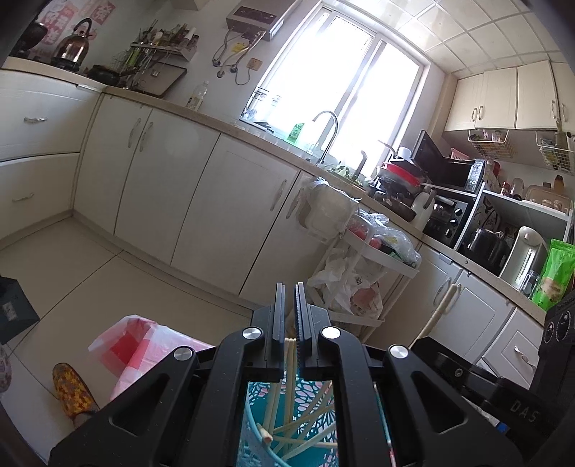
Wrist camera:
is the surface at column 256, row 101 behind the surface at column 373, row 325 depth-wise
yes
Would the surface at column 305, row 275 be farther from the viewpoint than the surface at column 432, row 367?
yes
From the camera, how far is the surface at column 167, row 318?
30.3 inches
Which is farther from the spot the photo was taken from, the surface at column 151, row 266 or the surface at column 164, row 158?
the surface at column 151, row 266
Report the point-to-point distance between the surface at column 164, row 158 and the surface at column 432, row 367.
40.5 inches
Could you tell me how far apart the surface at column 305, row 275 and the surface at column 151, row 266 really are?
30.7 inches
